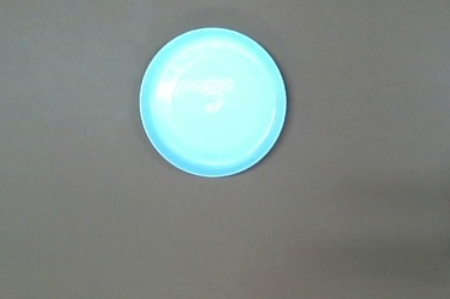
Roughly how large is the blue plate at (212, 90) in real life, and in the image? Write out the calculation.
True size ≈ 18.4 cm
Edge pixels: (213, 28), (213, 175)
Size in pixels = 175 - 28 = 147 px
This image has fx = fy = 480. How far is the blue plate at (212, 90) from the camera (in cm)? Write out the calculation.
Distance = focal length · true size / size in pixels = 480 · 18.4 / 147 = 60.1 cm
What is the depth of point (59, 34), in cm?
61.2
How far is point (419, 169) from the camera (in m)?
0.61
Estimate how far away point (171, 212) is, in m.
0.64
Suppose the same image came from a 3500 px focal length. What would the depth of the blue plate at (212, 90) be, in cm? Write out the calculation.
Distance = focal length · true size / size in pixels = 3500 · 18.4 / 147 = 438.1 cm
